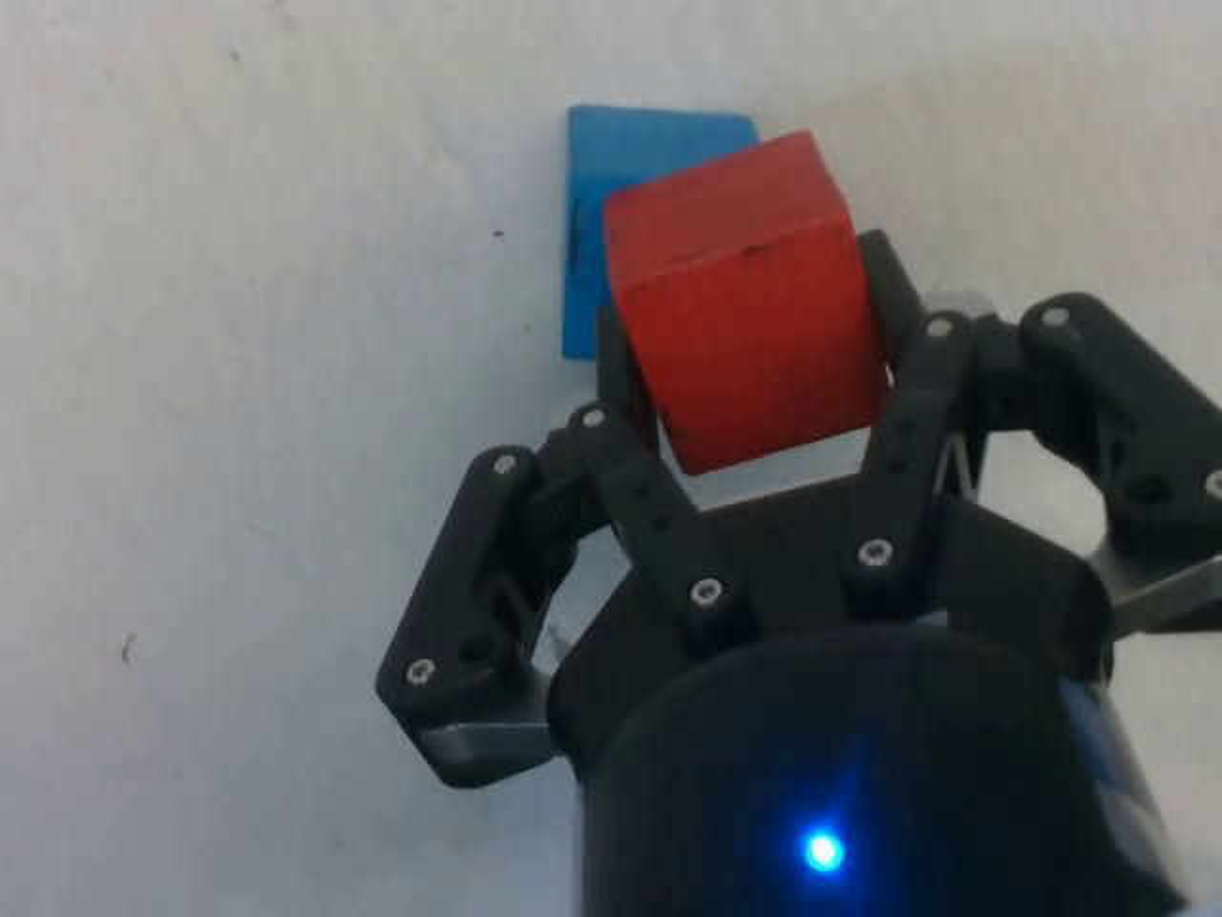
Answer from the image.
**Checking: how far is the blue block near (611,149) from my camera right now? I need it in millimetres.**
281

